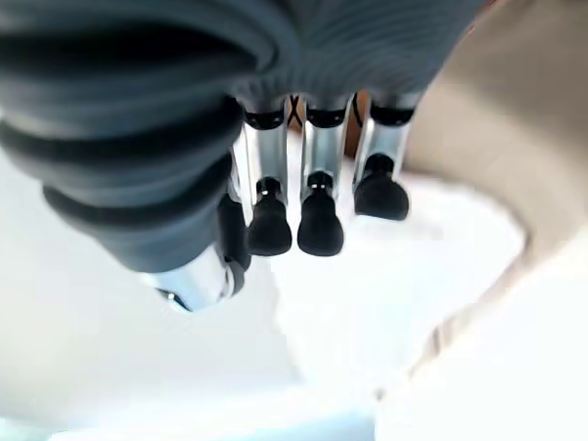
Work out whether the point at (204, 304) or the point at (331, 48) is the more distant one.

The point at (204, 304)

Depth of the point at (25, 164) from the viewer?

2.0 inches

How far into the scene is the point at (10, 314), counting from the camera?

25.6 inches

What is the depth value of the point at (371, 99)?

4.7 inches

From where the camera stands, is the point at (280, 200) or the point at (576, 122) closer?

The point at (280, 200)

